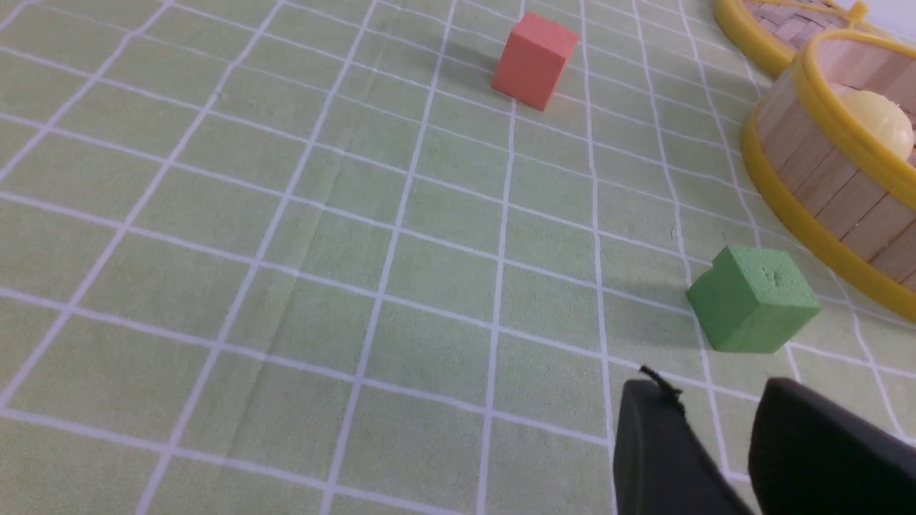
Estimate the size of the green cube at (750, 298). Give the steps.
Actual span ~ 4.9 cm
Opposite edges: (704, 331), (797, 266)
Apparent span = sqrt((797 - 704)**2 + (331 - 266)**2) = 113 px
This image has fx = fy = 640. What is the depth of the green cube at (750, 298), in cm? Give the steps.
Distance from the camera = focal length * actual span / apparent span = 640 * 4.9 / 113 = 27.8 cm
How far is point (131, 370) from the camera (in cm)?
20.2
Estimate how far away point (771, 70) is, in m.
0.527
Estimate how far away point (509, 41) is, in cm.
36.1
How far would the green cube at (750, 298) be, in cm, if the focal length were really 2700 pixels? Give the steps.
Distance from the camera = focal length * actual span / apparent span = 2700 * 4.9 / 113 = 117.1 cm
